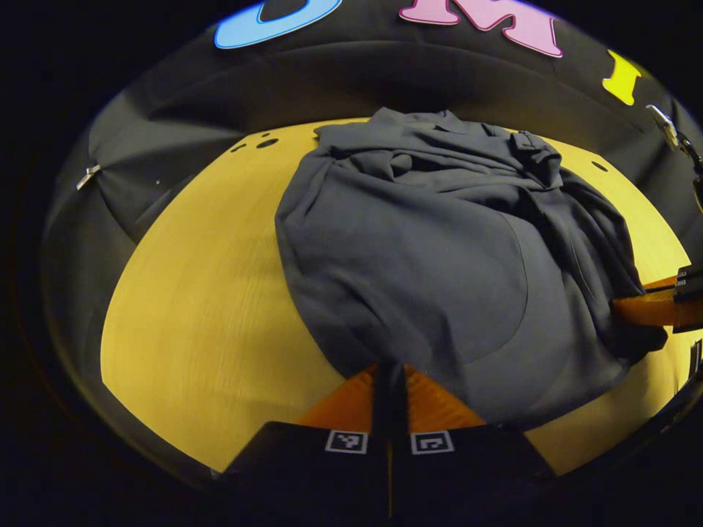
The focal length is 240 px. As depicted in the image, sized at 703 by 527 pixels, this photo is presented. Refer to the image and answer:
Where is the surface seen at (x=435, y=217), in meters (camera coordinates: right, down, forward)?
(0.077, -0.050, 0.204)

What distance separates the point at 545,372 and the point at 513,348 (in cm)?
3.4

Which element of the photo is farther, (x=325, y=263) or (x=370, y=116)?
(x=370, y=116)

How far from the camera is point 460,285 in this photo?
6.35 inches

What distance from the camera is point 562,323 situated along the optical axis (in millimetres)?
119

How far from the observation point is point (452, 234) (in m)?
0.191

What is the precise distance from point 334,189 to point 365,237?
100 millimetres

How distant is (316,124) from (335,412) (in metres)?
0.635

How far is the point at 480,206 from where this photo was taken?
0.194 m

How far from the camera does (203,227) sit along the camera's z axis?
293 mm

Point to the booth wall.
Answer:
(165, 154)

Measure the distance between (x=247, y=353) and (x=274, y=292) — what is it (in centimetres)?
6.6

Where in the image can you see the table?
(217, 293)

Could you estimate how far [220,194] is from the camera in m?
0.342

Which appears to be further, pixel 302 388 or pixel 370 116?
pixel 370 116

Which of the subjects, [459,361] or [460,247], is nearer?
[459,361]

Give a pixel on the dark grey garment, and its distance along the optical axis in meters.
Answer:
[436,271], 0.173 meters

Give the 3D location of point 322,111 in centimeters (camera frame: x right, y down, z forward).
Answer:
(-9.3, -43.0, 47.2)

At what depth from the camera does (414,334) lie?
0.486ft

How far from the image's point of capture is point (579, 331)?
0.351 ft
